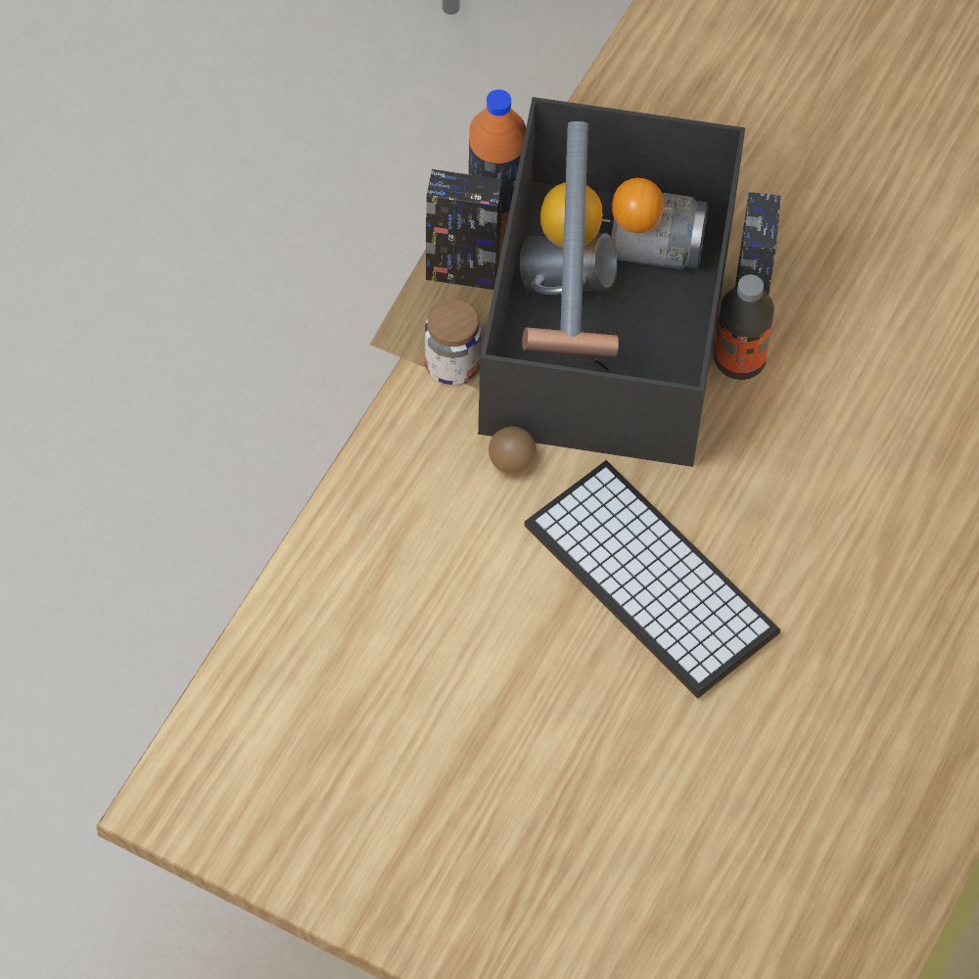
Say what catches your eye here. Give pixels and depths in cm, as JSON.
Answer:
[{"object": "ball", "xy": [512, 449], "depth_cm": 411.4}, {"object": "box", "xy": [463, 228], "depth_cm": 418.8}]

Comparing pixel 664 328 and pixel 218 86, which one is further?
pixel 218 86

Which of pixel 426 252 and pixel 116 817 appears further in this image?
pixel 426 252

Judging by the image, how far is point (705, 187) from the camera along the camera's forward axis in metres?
4.321

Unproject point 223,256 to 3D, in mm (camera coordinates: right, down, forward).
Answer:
(-398, -348, 5240)

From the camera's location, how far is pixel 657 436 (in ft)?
13.524

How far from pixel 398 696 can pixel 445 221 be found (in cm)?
58.6

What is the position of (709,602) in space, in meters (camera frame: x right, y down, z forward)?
(0.255, 0.131, 4.056)

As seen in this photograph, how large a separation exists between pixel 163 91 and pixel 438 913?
1921 millimetres

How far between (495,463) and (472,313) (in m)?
0.182

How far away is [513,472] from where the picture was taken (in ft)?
13.554

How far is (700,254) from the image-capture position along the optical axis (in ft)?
13.955

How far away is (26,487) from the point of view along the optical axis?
503.2 centimetres

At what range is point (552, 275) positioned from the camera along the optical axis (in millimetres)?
4225

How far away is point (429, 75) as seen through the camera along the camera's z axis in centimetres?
541.8

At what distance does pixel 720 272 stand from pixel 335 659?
64.0 centimetres

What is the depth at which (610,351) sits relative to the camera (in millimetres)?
4114
